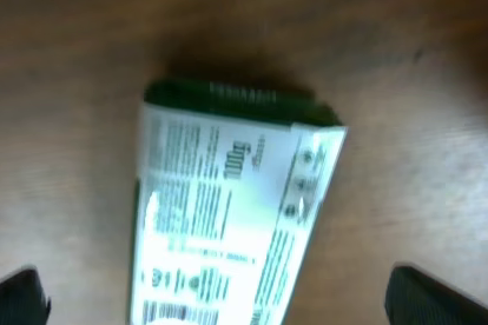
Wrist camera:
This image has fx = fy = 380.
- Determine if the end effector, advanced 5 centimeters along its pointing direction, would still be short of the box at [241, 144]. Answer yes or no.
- No
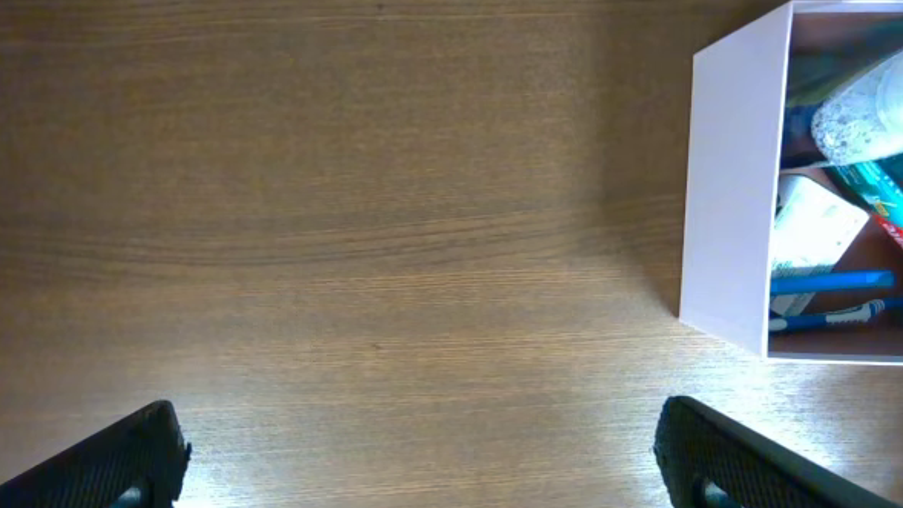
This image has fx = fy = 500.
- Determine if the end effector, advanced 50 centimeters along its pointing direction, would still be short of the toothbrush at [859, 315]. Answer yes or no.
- No
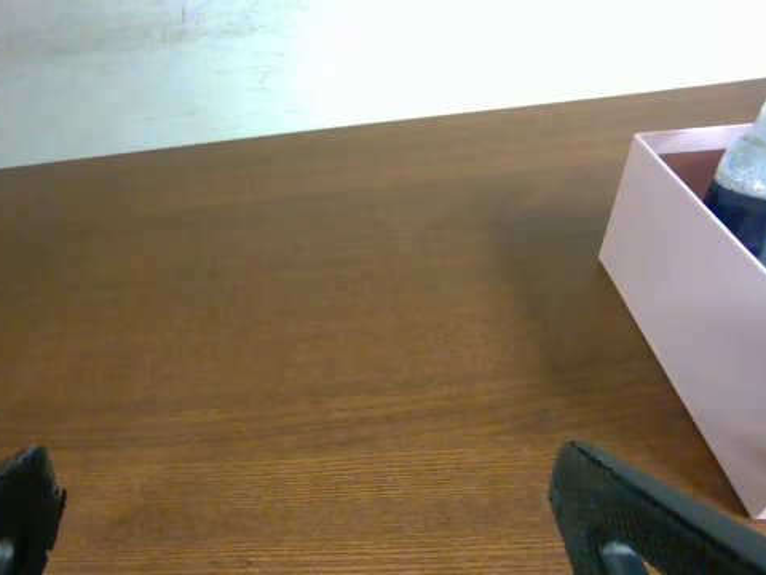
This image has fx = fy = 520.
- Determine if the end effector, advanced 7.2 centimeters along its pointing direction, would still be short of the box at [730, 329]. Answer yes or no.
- Yes
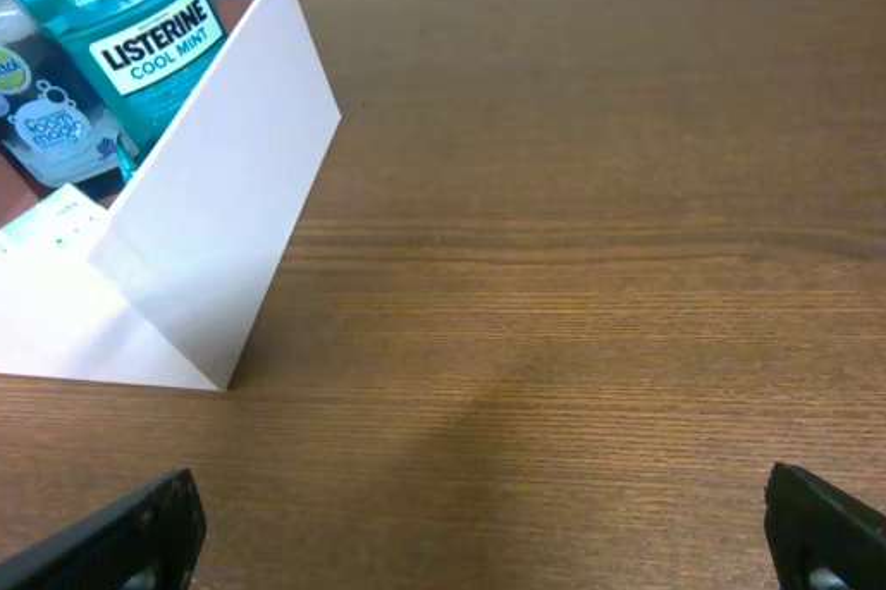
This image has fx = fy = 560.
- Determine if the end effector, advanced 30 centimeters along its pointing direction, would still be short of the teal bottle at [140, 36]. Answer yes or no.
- No
